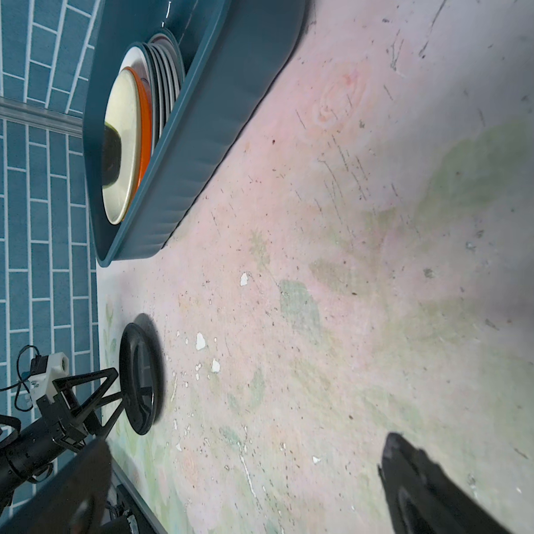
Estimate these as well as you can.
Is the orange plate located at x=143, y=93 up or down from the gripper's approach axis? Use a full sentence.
In the gripper's frame, the vertical direction toward the orange plate located at x=143, y=93 is up.
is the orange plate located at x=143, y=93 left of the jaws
yes
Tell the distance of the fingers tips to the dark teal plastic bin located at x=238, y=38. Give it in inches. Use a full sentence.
The gap between the jaw tips and the dark teal plastic bin is about 7.9 inches.
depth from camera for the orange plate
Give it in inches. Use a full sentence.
Relative to the camera, the orange plate sits at a depth of 11.5 inches.
